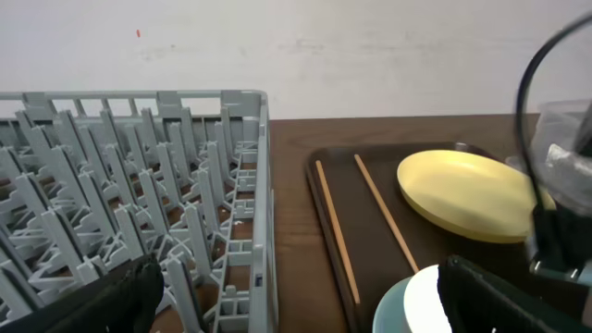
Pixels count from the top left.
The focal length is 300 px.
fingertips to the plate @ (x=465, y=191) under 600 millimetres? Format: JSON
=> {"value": true}
